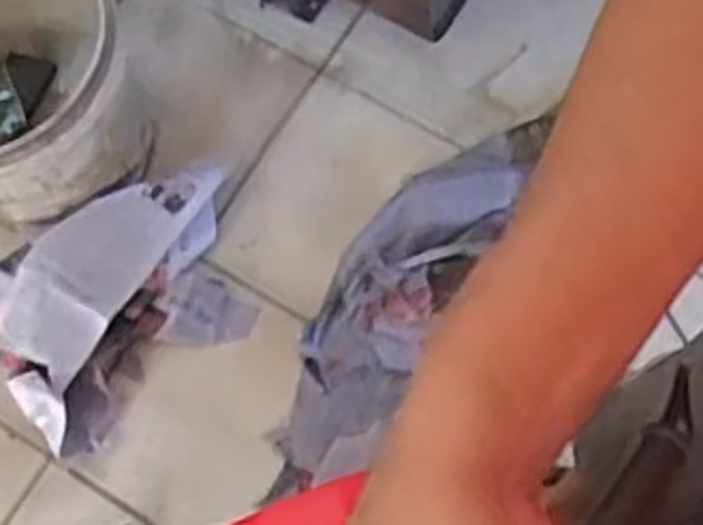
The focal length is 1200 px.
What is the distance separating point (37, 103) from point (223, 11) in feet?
0.917

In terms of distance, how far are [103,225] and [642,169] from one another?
1.153 metres

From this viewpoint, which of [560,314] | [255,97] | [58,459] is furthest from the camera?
[255,97]

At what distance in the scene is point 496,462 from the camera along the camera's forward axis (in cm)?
35.9

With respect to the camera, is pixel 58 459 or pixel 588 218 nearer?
pixel 588 218

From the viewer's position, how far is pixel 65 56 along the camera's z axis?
1.494m

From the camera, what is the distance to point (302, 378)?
1.442 m

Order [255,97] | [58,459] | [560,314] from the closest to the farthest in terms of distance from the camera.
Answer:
[560,314] < [58,459] < [255,97]

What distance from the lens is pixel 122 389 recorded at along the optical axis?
1.436 m

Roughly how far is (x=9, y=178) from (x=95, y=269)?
184mm

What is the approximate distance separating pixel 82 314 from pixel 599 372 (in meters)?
1.101

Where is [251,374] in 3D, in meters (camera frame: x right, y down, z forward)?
(-0.121, 0.135, 1.459)

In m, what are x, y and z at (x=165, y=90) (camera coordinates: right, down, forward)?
(-0.241, -0.224, 1.556)

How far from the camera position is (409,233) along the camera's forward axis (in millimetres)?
1458

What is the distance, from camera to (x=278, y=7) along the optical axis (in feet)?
5.186

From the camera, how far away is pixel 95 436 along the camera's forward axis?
1.427 metres

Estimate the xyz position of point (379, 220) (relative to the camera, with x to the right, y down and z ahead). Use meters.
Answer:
(0.035, -0.052, 1.482)

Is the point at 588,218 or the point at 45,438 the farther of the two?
the point at 45,438

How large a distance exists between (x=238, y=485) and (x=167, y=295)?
0.242 m

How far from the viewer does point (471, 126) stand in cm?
153.7

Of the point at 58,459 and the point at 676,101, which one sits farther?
the point at 58,459

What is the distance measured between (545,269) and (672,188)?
5.2 centimetres

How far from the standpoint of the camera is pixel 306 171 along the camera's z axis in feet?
4.985
